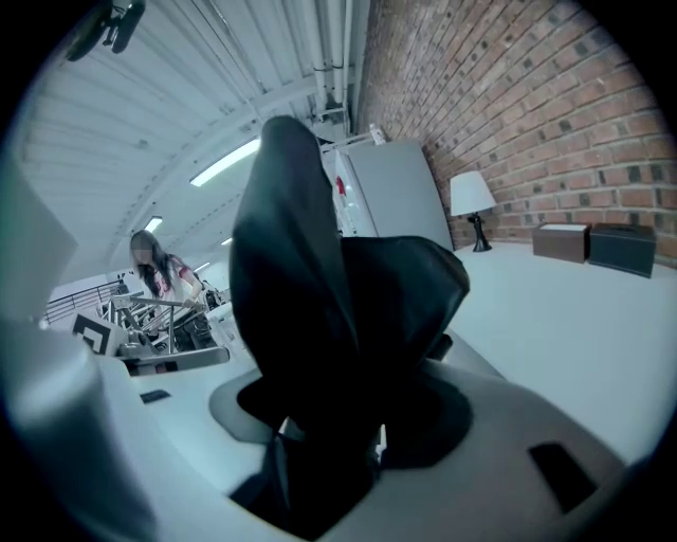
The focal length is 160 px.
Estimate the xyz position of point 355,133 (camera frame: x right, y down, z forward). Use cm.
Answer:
(23.7, -211.8, 199.7)

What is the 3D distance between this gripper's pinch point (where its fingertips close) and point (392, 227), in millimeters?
935

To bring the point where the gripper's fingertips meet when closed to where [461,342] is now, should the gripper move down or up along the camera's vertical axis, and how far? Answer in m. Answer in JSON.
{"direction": "down", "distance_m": 0.093}

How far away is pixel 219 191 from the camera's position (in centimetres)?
255.3

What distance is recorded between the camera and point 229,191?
2.73 meters

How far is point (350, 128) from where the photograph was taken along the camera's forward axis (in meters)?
1.89

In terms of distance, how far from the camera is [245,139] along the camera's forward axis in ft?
5.58

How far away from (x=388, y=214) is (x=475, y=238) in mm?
558

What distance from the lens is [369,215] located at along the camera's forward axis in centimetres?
90.6

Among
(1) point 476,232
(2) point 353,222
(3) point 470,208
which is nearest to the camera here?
(3) point 470,208

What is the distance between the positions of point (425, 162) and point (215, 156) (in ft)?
8.95

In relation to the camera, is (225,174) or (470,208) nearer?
(470,208)

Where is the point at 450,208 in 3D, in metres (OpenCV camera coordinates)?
(0.741, -0.432, 0.915)

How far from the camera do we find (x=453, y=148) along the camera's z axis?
2.142 ft

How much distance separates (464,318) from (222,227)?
14.909ft

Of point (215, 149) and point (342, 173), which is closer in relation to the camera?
point (342, 173)

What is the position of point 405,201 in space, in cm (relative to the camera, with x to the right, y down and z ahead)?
(40.1, -43.2, 89.6)

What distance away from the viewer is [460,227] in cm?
88.5

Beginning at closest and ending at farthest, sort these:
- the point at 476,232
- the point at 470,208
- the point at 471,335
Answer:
the point at 471,335 < the point at 470,208 < the point at 476,232

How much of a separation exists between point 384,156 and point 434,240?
62.3 centimetres

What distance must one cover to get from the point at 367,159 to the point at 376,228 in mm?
432

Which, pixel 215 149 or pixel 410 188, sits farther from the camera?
pixel 215 149

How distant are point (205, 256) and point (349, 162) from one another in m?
4.52

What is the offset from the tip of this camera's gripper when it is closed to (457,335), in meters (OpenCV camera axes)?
(0.264, 0.086, 0.185)

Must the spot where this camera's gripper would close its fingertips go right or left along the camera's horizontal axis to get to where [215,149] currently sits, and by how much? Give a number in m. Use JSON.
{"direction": "left", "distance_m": 1.755}

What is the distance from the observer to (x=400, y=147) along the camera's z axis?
0.83 metres

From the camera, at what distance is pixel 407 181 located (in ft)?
2.87
